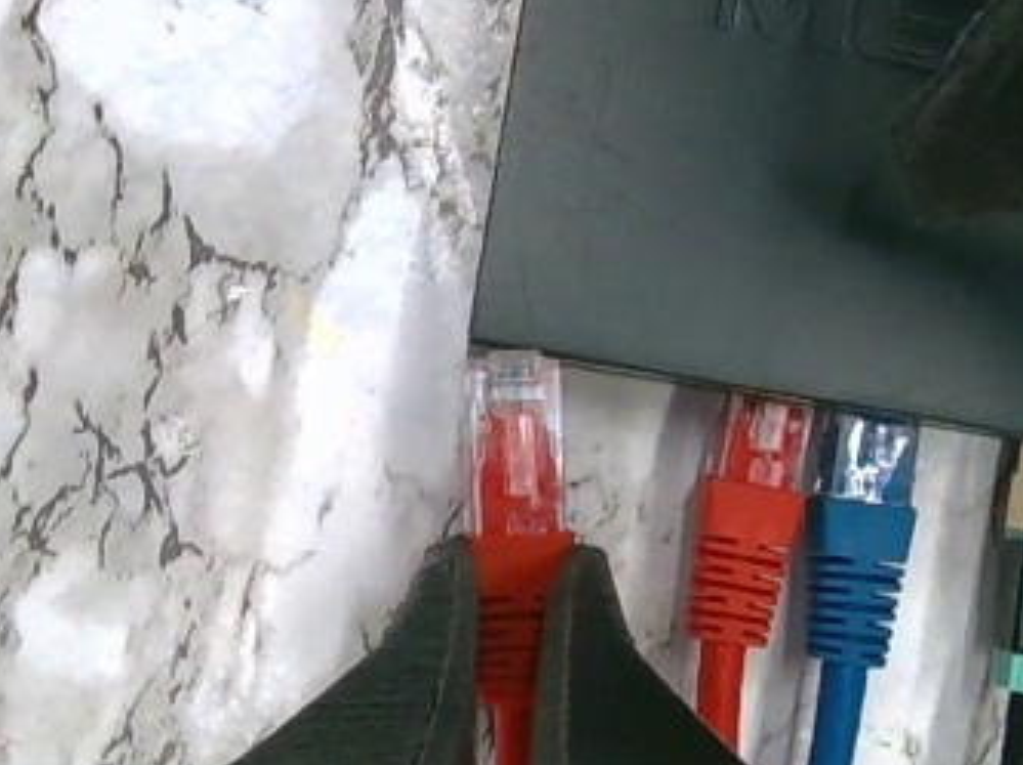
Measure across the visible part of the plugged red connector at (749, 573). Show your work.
Real size ≈ 1.2 cm
Endpoints: (694, 564), (785, 579)
Size in pixels = √((785 - 694)² + (579 - 564)²) = 92 px
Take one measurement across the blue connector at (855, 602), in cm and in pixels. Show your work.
Real size ≈ 1.2 cm
Endpoints: (806, 601), (895, 604)
Size in pixels = √((895 - 806)² + (604 - 601)²) = 89 px
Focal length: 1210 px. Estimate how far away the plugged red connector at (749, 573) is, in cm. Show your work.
Depth = focal length × real size / size in pixels = 1210 × 1.2 / 92 = 15.8 cm
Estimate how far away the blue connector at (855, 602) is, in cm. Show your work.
Depth = focal length × real size / size in pixels = 1210 × 1.2 / 89 = 16.3 cm
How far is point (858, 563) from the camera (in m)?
0.16
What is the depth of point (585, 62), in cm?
14.9
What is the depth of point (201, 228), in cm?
16.9
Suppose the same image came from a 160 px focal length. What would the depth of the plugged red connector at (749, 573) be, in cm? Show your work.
Depth = focal length × real size / size in pixels = 160 × 1.2 / 92 = 2.1 cm
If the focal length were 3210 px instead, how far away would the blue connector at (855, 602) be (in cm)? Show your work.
Depth = focal length × real size / size in pixels = 3210 × 1.2 / 89 = 43.3 cm
